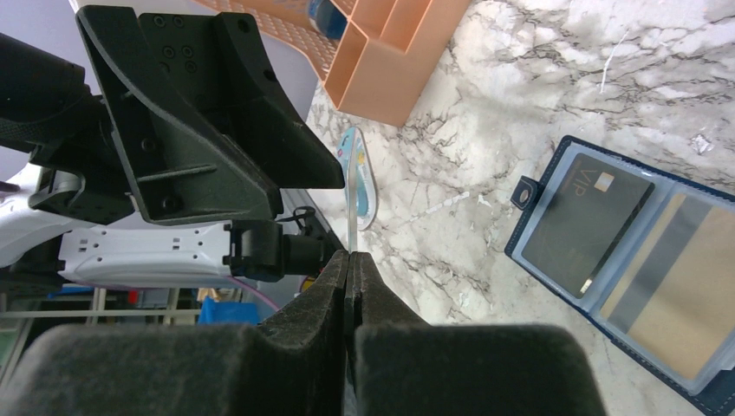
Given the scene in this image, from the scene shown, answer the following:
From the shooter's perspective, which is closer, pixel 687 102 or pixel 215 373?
pixel 215 373

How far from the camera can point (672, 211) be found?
0.683 feet

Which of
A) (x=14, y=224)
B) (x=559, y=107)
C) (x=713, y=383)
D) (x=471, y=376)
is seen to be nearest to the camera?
(x=471, y=376)

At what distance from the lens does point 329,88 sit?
1.472 ft

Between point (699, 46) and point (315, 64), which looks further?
point (315, 64)

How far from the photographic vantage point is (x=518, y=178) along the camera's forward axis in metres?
0.310

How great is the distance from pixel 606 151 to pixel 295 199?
56.4 cm

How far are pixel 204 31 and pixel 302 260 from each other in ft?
1.303

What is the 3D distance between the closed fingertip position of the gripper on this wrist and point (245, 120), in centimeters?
10.9

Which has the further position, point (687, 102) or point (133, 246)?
point (133, 246)

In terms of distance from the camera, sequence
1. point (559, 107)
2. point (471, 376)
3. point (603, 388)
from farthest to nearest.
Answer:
point (559, 107), point (603, 388), point (471, 376)

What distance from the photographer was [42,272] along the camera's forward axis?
1.428ft

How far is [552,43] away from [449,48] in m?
0.128

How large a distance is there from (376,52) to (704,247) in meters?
0.312

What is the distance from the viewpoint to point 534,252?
276 mm

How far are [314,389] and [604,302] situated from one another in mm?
238

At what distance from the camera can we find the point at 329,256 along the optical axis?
1.893ft

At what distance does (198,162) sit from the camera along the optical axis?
0.169 m

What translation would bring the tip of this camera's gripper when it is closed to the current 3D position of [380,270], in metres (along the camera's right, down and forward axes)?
(0.019, 0.056, 0.317)

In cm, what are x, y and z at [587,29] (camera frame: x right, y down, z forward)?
(15.9, -13.3, 27.3)

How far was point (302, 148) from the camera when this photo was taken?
0.188 metres

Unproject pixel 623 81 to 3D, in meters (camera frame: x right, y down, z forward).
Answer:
(0.169, -0.087, 0.248)

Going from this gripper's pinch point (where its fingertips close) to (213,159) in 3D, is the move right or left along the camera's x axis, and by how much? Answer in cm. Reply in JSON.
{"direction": "left", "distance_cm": 6.1}

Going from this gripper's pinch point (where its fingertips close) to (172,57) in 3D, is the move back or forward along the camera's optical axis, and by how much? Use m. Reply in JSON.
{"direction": "forward", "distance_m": 0.039}

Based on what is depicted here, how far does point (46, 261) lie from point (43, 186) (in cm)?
20.1

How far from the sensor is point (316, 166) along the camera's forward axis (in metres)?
0.185

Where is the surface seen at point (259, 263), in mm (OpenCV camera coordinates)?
(-149, 72, 504)
